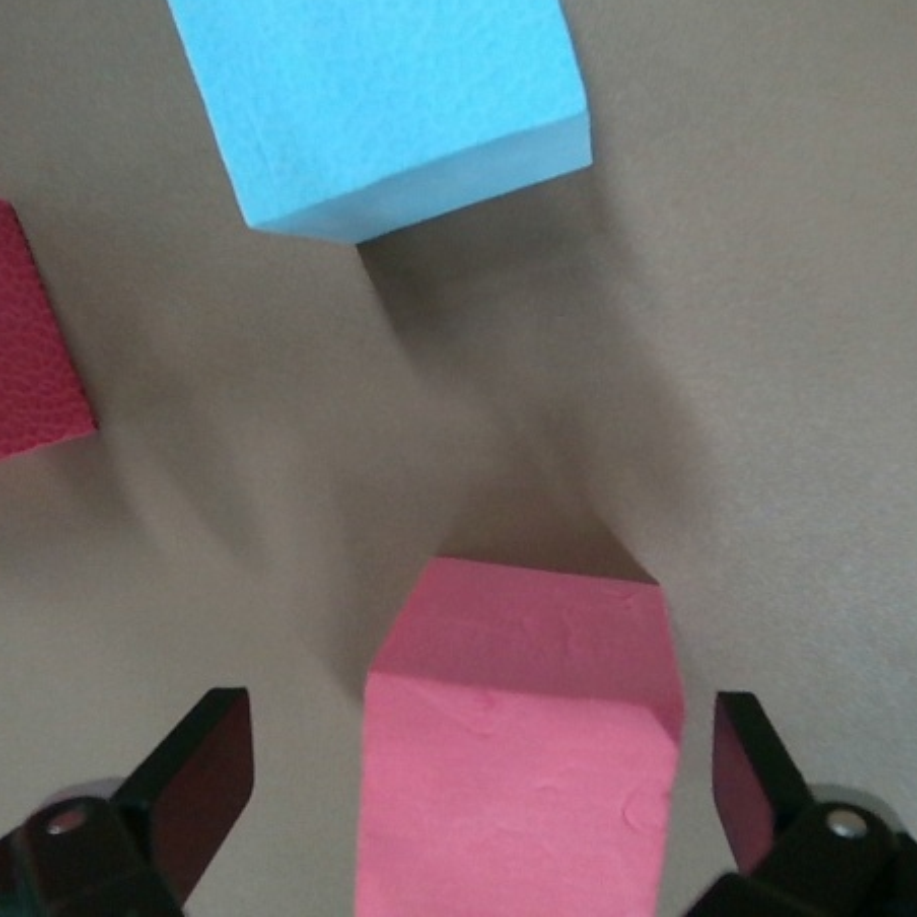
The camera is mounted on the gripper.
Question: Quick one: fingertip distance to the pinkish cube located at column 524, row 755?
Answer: Close to 24 mm.

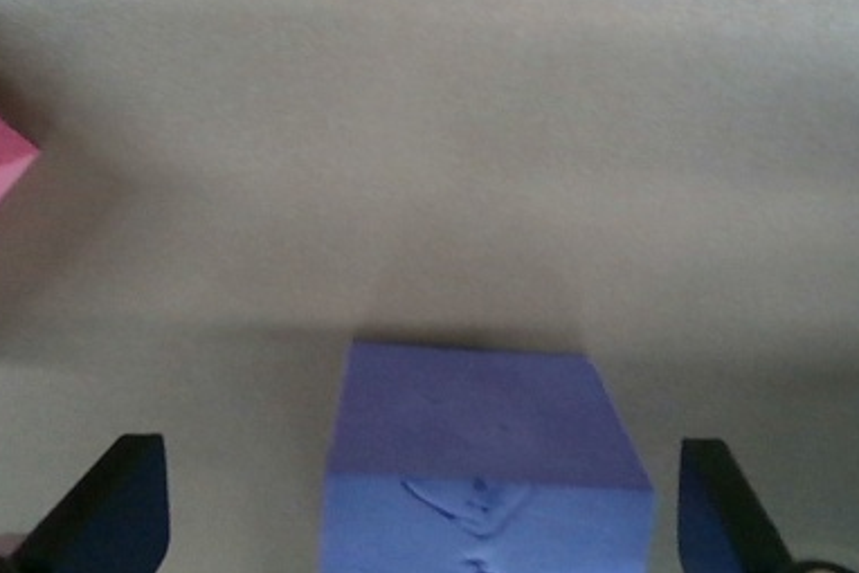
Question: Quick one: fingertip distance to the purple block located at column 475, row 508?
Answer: Close to 17 mm.

